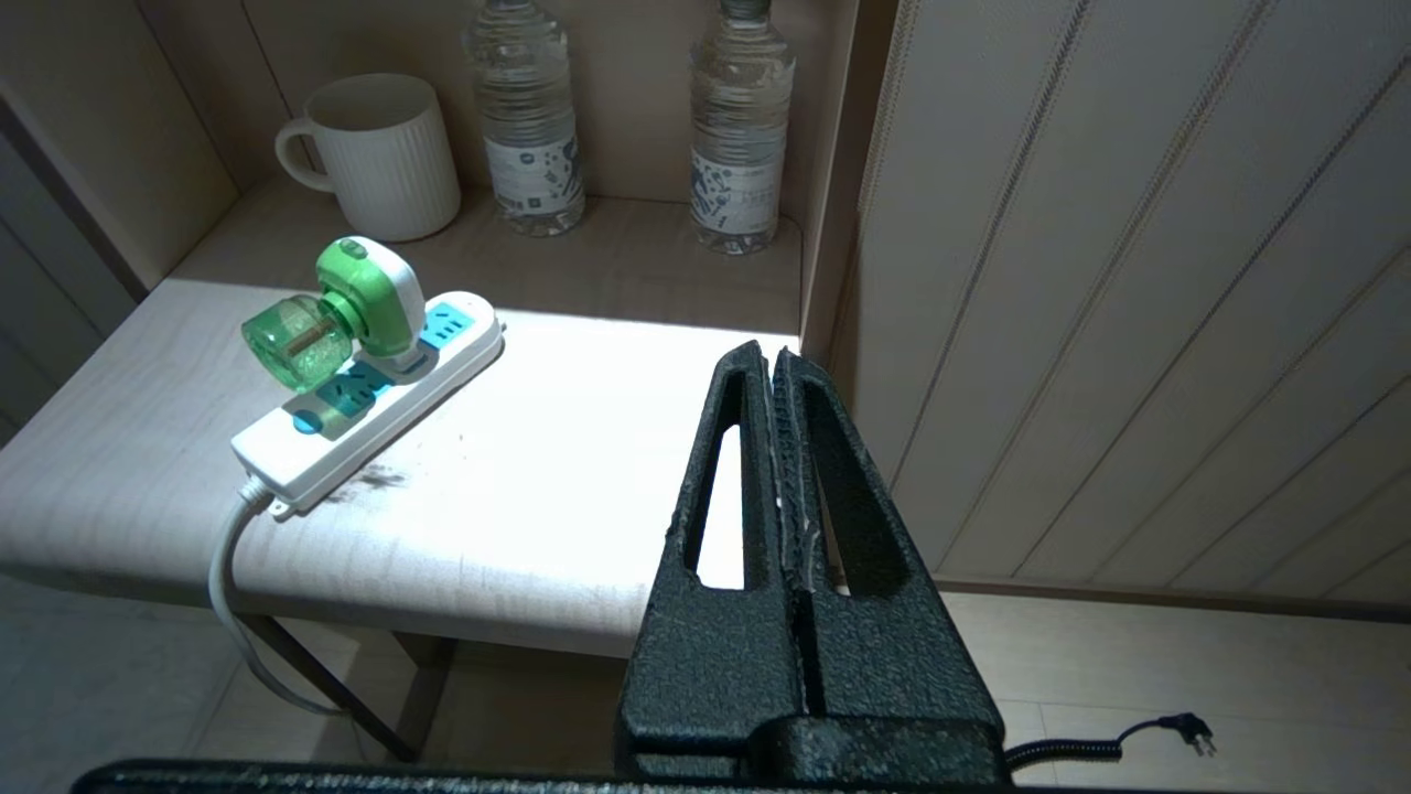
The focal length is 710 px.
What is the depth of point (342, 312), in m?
0.410
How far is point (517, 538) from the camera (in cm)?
41.6
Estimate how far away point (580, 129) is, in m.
0.603
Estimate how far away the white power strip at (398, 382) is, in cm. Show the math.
True size ≈ 17.5 cm
Opposite edges: (260, 480), (494, 316)
Size in pixels = √((494 - 260)² + (480 - 316)²) = 286 px
Distance from the camera = focal length · true size / size in pixels = 710 · 17.5 / 286 = 43.4 cm
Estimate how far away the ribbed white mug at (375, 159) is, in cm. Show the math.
True size ≈ 13.1 cm
Opposite edges: (296, 178), (448, 142)
Size in pixels = √((448 - 296)² + (178 - 142)²) = 156 px
Distance from the camera = focal length · true size / size in pixels = 710 · 13.1 / 156 = 59.6 cm
